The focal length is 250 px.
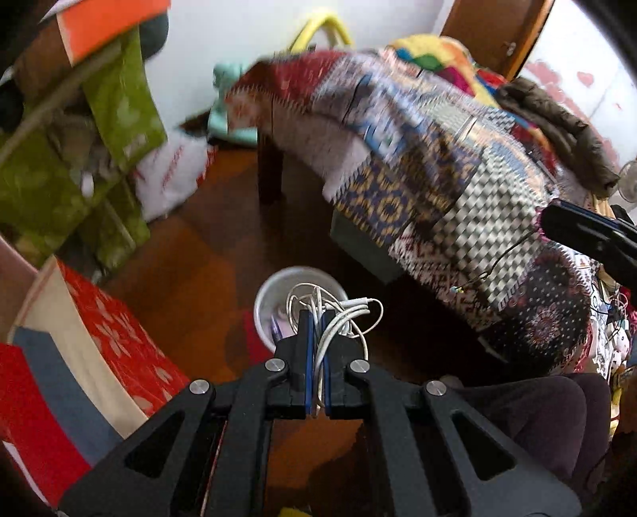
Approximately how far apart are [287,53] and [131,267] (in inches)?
28.70

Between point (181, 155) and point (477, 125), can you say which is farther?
point (181, 155)

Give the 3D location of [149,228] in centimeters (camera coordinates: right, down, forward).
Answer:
(-57.0, -9.3, 67.4)

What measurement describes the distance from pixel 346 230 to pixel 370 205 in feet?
1.019

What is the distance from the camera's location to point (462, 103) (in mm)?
491

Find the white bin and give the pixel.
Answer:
[279, 290]

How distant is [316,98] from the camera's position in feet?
1.169

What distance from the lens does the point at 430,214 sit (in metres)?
0.366

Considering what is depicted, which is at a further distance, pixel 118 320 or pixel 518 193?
pixel 118 320

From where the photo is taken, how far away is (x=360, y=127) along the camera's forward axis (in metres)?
0.326

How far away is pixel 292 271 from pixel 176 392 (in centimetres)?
34.7

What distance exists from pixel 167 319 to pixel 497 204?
810 mm

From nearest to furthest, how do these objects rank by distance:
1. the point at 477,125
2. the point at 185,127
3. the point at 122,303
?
1. the point at 477,125
2. the point at 122,303
3. the point at 185,127

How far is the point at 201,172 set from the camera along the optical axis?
0.762 metres

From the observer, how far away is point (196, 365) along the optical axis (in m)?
0.533

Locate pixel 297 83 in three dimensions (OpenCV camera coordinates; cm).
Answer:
(-3.8, -31.3, 36.2)

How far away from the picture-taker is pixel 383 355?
62.9cm

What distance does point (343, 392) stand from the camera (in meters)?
0.070
